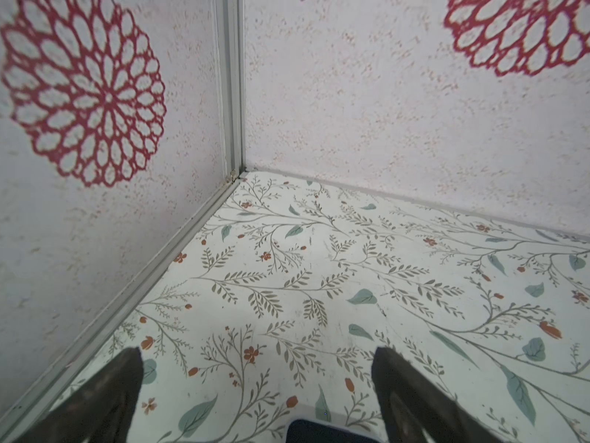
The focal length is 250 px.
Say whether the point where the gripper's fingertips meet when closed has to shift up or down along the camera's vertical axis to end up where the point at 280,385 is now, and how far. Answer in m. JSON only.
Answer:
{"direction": "down", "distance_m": 0.076}

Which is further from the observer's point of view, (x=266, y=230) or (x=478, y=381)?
(x=266, y=230)

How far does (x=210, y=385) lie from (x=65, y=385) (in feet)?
0.386

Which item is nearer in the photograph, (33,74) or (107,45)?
(33,74)

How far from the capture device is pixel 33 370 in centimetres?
20.7

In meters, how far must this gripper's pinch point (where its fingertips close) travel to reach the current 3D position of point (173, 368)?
0.156

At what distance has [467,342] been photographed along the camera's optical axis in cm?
25.9

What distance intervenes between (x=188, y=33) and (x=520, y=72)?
1.410 ft

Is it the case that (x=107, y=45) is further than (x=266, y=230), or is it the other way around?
(x=266, y=230)

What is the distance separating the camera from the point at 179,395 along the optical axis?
0.615 feet

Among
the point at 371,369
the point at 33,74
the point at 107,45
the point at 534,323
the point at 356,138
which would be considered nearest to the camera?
the point at 371,369

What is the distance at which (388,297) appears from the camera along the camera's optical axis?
28.6 centimetres

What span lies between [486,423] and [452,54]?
0.383 metres

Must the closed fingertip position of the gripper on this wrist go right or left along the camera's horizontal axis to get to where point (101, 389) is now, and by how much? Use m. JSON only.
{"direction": "left", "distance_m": 0.041}

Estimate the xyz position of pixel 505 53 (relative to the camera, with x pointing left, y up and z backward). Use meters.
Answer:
(-0.256, 0.195, -0.352)

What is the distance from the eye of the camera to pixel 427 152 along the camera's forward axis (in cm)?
43.2

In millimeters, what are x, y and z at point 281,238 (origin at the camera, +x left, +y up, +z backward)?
(22, -22, -336)

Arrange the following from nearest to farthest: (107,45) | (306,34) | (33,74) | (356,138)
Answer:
(33,74) → (107,45) → (306,34) → (356,138)

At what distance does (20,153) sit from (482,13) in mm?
505

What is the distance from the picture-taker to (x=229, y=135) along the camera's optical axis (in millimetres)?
460

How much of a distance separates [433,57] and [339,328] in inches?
14.00

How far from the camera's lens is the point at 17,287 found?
0.181 m

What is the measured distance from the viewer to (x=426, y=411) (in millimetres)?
73

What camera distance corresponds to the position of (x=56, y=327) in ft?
0.725

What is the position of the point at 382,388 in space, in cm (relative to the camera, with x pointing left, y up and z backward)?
(-3.0, -5.6, -9.5)

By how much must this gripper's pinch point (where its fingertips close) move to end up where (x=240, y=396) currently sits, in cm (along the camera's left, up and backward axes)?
(2.9, -8.1, -10.2)

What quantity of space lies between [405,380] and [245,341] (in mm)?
178
